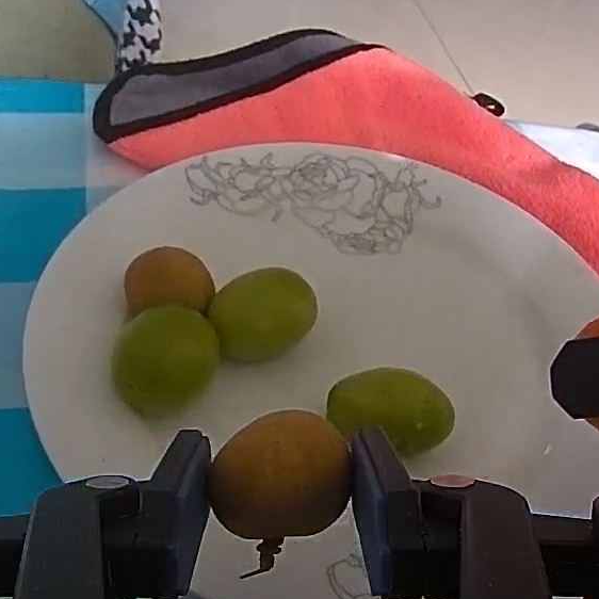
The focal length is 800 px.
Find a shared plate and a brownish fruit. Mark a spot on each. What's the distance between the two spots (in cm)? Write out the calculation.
Shared plate: at (500, 268), depth ~ 29.5 cm
Brownish fruit: at (278, 475), depth ~ 14.1 cm
Gap in the image plane ~ 8.9 cm
Depth gap = 29.5 - 14.1 = 15.4 cm
Total distance = sqrt(gap in the image plane**2 + depth gap**2) = sqrt(8.9**2 + 15.4**2) = 17.8 cm
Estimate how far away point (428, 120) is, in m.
0.345
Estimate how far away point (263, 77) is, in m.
0.359
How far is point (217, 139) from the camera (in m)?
0.339
